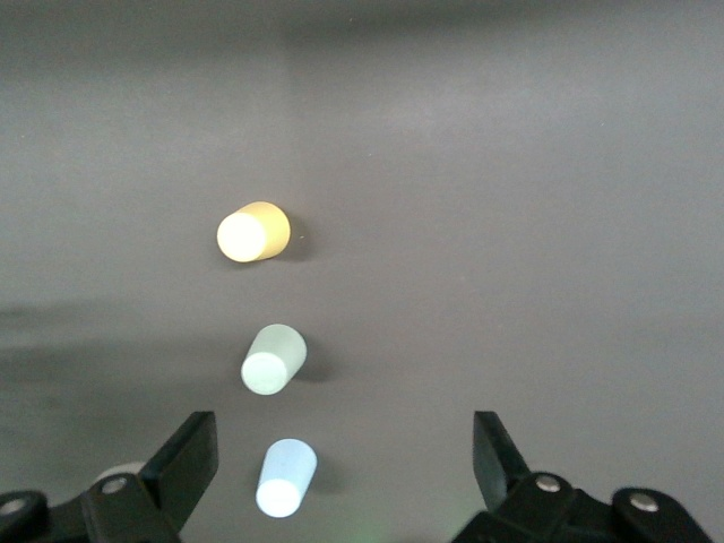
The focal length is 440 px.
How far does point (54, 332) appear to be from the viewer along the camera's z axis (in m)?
0.623

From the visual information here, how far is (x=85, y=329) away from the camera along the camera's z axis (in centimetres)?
62.2

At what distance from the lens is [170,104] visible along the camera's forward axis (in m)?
0.556

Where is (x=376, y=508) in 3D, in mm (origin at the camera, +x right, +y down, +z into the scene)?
(17, 362, 669)

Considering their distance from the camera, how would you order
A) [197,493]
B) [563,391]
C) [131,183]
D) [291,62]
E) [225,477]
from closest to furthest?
[197,493], [291,62], [131,183], [563,391], [225,477]

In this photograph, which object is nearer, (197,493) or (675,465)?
(197,493)

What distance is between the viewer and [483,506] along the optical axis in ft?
2.174

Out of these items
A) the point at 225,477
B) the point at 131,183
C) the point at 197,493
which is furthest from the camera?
the point at 225,477

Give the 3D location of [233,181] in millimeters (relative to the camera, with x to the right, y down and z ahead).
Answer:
(-173, -120, 574)

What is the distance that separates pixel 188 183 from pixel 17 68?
25.3 centimetres

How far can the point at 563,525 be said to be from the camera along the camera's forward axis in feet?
0.303

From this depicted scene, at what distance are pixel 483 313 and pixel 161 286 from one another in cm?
44.8

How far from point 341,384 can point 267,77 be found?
1.386 ft

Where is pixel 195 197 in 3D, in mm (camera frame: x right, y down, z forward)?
(-226, -101, 580)

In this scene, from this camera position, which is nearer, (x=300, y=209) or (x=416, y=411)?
(x=300, y=209)

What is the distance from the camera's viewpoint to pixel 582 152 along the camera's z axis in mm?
555

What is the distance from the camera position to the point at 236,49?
54.1cm

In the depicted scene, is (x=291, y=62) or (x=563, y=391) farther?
(x=563, y=391)

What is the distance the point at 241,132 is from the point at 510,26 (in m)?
0.358

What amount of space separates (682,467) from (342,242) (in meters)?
0.601

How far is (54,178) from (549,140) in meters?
0.650

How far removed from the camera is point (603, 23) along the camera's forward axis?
20.62 inches

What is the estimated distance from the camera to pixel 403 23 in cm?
53.0
